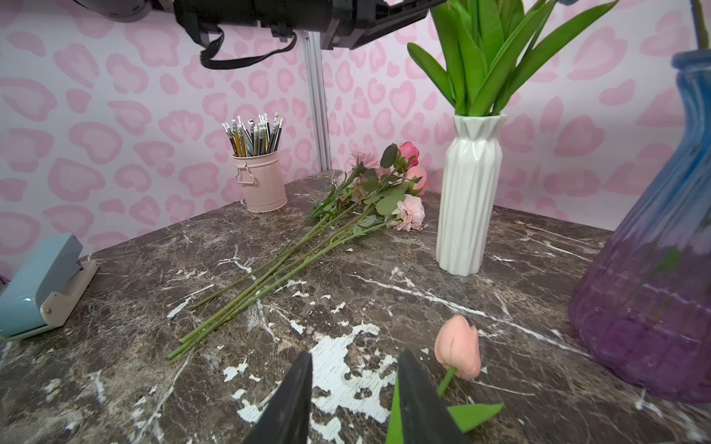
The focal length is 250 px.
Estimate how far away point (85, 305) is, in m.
0.331
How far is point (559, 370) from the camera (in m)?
0.216
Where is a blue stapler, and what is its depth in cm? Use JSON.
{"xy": [63, 279], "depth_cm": 32.5}
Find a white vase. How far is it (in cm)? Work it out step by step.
Position in the image: (472, 161)
Edges: (459, 275), (478, 117)
Size in pixels = √((478 − 459)² + (275 − 117)²) = 159 px
True size ≈ 17.8 cm
Distance from the camera = focal length × true size ÷ size in pixels = 250 × 17.8 ÷ 159 = 28.0 cm
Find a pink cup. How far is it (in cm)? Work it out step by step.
Position in the image: (260, 179)
Edges: (255, 156), (265, 212)
Size in pixels = √((265 − 255)² + (212 − 156)²) = 57 px
True size ≈ 11.2 cm
Distance from the camera = focal length × true size ÷ size in pixels = 250 × 11.2 ÷ 57 = 49.1 cm
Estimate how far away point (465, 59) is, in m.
0.239
